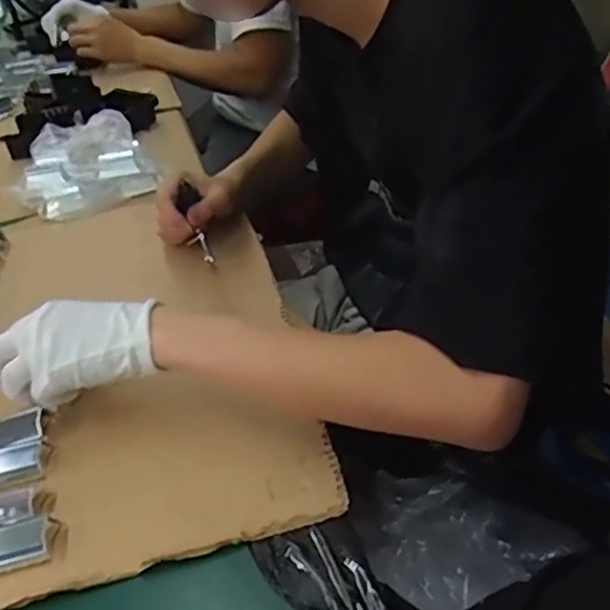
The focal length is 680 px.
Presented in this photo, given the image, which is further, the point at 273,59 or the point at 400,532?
the point at 273,59

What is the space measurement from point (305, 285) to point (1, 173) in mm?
526

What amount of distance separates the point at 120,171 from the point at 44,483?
505mm

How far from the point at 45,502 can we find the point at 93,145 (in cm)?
57.4

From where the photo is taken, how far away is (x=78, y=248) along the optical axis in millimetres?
832

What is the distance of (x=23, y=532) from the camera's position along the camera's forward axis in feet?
1.541

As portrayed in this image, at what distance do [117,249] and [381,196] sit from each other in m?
0.332

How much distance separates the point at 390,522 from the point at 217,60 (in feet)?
3.063

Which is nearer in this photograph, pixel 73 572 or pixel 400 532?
pixel 73 572

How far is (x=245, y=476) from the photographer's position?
507 millimetres

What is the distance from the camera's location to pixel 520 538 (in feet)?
2.363

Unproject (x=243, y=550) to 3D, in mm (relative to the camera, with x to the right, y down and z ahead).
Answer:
(-43, 170, 469)

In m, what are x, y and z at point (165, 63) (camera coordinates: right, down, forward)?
(-0.277, -0.481, 1.356)

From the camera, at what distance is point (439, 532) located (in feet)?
2.339

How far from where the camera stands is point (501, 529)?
0.709 meters

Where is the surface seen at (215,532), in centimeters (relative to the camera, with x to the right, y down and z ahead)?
(-6.3, 15.9, 47.6)

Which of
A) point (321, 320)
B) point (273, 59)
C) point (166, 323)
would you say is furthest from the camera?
point (273, 59)

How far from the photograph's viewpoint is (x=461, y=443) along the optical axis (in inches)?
18.00

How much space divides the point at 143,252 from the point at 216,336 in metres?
0.377

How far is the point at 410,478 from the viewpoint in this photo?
710 mm

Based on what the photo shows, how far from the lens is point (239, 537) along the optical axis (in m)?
0.476

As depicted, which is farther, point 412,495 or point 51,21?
point 51,21

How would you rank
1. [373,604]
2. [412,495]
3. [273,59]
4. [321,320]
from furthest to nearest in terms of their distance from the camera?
[273,59] → [321,320] → [412,495] → [373,604]
